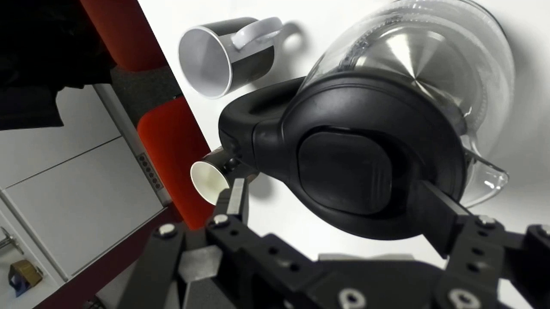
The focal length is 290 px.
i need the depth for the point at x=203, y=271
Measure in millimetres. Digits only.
108
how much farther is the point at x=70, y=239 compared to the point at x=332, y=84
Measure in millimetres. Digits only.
1534
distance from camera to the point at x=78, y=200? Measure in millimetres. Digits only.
1753
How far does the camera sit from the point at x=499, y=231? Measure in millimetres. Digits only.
110
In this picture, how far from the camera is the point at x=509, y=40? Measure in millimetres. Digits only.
274
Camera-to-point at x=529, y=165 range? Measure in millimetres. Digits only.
310
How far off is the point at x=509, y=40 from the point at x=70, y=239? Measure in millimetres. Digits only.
2065
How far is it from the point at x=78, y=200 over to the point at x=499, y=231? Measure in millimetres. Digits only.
2065
